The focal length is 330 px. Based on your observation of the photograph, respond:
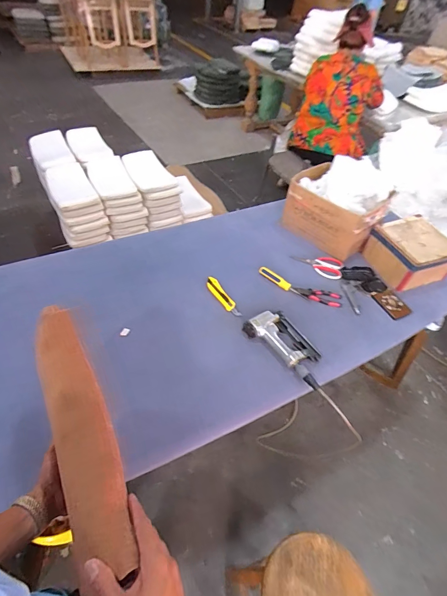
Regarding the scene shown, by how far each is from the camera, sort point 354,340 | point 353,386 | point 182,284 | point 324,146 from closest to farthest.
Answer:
point 354,340 → point 182,284 → point 353,386 → point 324,146

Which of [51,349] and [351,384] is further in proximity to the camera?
[351,384]

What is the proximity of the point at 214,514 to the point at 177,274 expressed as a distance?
977 mm

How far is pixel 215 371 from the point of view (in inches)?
34.65

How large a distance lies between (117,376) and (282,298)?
0.540m

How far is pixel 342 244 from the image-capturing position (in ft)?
3.815

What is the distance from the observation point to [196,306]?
101.5 centimetres

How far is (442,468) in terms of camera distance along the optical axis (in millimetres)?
1457

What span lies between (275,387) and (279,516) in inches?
31.41

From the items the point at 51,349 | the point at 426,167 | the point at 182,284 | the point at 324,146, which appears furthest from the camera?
the point at 324,146

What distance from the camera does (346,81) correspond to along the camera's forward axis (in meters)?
2.038

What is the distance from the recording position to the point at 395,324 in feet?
3.386

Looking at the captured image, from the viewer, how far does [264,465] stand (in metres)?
1.444

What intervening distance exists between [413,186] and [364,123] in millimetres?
705

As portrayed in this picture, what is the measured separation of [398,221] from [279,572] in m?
1.120

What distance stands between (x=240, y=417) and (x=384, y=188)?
0.875 meters

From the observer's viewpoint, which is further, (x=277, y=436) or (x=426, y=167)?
(x=426, y=167)

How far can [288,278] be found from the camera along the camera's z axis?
111.3 centimetres

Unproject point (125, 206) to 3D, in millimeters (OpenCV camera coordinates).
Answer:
(-570, -533, 1927)

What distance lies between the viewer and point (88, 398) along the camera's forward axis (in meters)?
0.487

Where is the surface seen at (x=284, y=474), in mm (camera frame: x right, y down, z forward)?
(262, 756, 1415)

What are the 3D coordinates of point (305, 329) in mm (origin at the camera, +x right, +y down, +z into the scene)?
(244, 93, 981)
